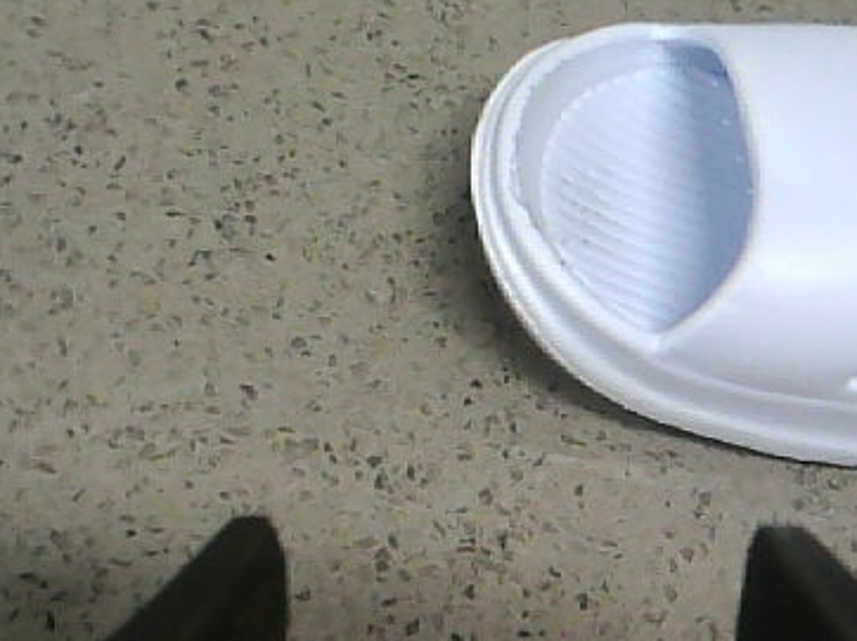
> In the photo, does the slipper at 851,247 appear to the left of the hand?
No.
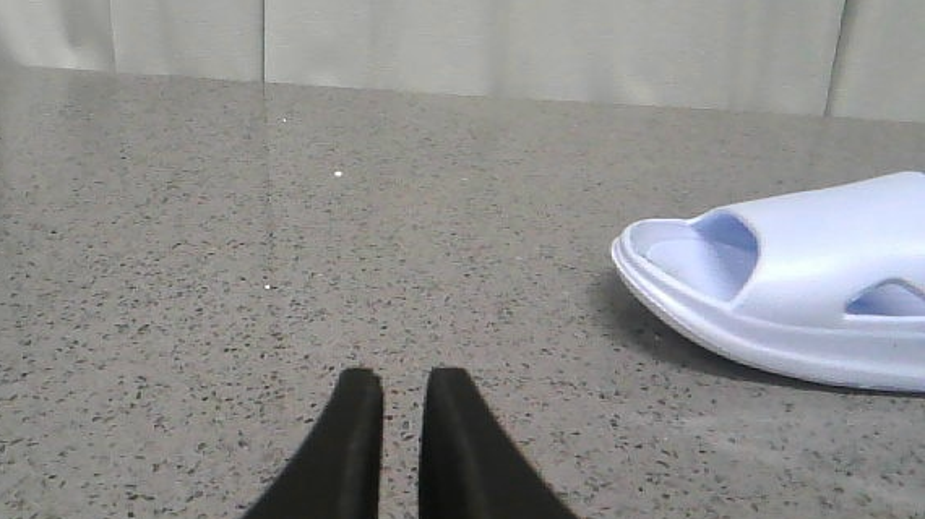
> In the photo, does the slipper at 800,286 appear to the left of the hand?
No.
